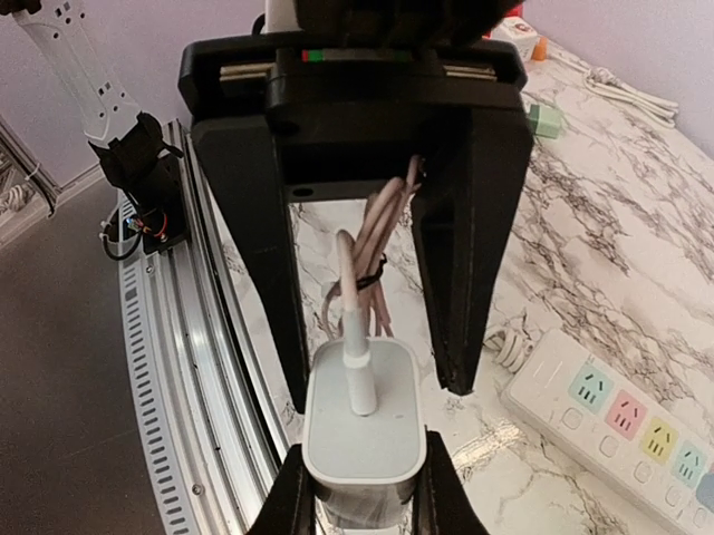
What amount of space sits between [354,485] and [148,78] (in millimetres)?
711

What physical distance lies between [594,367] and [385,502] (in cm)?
27.8

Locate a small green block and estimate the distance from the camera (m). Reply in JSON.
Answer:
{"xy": [544, 117], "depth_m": 0.448}

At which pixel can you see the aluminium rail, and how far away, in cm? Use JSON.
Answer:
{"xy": [190, 368], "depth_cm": 36.8}

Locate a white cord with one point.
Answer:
(625, 89)

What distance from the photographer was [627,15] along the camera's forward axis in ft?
1.41

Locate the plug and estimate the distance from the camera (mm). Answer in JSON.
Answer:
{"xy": [364, 418], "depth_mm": 83}

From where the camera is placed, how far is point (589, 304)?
33.1cm

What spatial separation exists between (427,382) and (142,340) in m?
0.32

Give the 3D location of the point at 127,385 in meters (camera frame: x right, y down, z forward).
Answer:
(-0.245, 0.134, 0.367)

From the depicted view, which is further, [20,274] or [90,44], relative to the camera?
[20,274]

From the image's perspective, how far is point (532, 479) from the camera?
260mm

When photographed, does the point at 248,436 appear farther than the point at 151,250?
No

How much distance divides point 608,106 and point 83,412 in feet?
2.80

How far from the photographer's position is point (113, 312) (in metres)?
0.42

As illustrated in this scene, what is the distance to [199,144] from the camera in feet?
0.28

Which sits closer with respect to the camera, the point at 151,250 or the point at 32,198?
the point at 151,250

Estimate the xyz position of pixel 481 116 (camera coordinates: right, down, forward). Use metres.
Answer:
(0.034, -0.038, 0.090)

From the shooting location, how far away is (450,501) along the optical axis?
64 millimetres

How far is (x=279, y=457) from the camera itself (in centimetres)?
30.7

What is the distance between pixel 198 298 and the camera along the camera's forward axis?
16.27 inches
